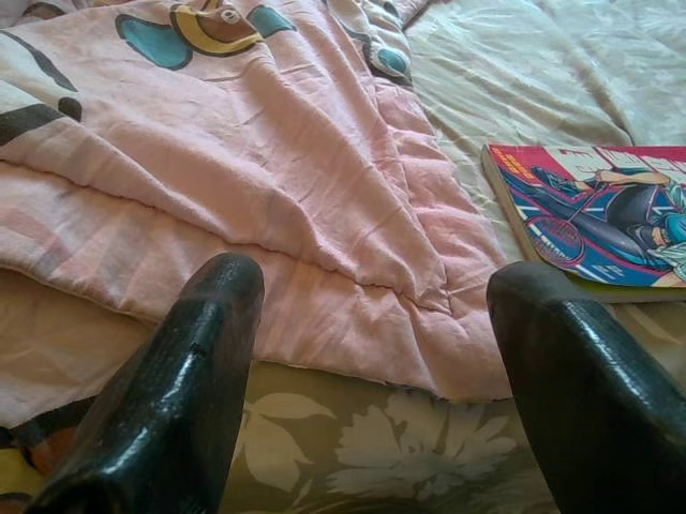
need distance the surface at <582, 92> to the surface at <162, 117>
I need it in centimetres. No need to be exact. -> 42
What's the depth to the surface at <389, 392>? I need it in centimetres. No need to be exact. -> 23
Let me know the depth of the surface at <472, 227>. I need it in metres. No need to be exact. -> 0.28
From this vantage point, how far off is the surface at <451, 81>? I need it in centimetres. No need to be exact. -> 43
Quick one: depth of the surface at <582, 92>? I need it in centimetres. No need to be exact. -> 45
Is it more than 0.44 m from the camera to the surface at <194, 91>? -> Nope.
